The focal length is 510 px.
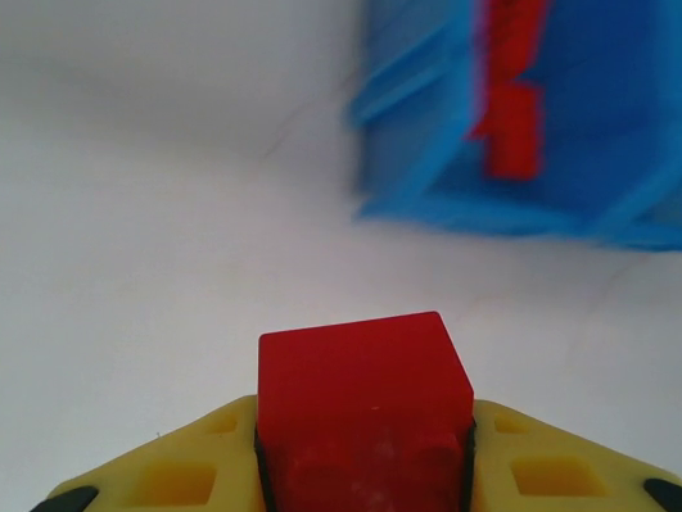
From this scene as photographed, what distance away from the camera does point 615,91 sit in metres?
0.29

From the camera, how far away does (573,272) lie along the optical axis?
38.1 cm

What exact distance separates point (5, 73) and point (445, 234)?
0.25 m

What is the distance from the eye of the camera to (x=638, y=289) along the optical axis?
0.41 metres

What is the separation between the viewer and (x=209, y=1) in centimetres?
26.9

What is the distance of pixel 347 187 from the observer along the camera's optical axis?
0.30 metres

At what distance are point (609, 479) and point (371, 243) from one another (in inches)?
9.74

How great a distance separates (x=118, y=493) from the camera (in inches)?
2.49

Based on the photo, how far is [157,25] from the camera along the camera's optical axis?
0.847ft

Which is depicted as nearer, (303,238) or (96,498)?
(96,498)

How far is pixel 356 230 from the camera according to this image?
11.92 inches

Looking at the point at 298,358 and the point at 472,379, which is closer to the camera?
the point at 298,358

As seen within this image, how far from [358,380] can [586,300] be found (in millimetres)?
360

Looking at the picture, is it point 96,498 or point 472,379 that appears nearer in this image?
point 96,498

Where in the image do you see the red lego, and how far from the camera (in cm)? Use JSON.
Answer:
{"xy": [364, 408], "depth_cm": 7.3}

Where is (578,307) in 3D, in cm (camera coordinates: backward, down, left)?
(-38.1, 4.0, -18.3)

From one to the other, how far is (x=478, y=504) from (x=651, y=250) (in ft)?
1.44

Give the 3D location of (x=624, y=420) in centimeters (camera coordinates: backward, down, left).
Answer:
(-40.1, 13.3, -23.0)

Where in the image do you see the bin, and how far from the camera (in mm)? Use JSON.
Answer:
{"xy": [425, 153], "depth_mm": 218}
